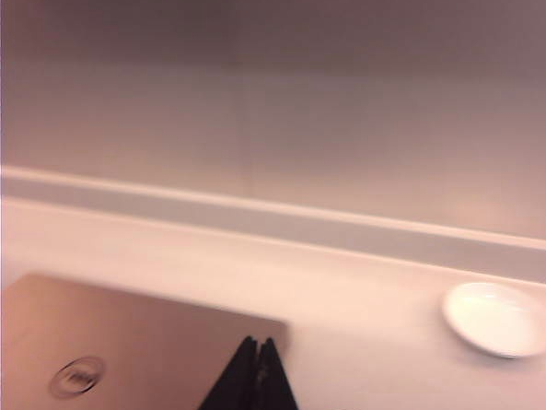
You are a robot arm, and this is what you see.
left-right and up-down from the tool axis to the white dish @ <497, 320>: right by 213 mm; down by 265 mm
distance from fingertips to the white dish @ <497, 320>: 423 mm
